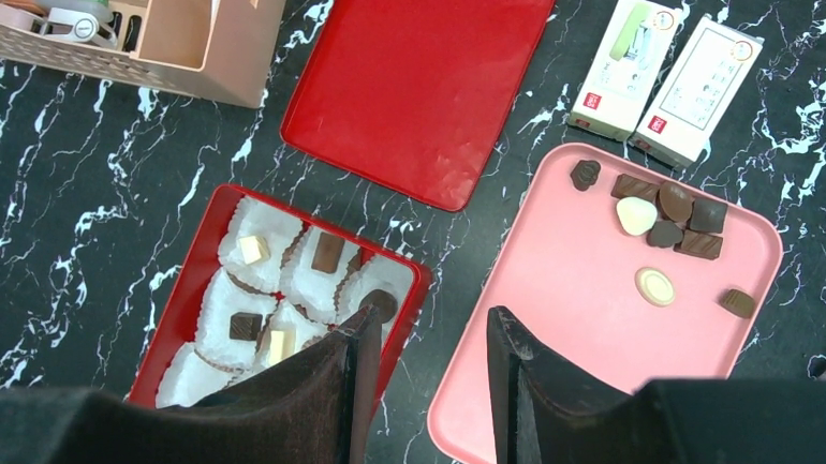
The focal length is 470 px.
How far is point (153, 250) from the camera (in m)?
0.48
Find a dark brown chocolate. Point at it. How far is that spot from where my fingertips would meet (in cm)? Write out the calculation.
Where the fingertips would meet: at (431, 315), depth ≈ 14.9 cm
Dark brown chocolate: at (674, 198), depth ≈ 39.7 cm
Forward = object depth - fingertip depth = 39.7 - 14.9 = 24.8 cm
Right of the fingertips ≈ 19.5 cm
Down from the fingertips ≈ -7.0 cm
Total distance = sqrt(forward^2 + right^2 + down^2) = sqrt(24.8^2 + 19.5^2 + (-7.0)^2) = 32.3 cm
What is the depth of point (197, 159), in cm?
47.5
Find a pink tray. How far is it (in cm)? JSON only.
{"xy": [570, 260], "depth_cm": 42.2}
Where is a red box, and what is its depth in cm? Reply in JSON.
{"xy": [175, 332], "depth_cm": 43.1}
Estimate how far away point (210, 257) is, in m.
0.44
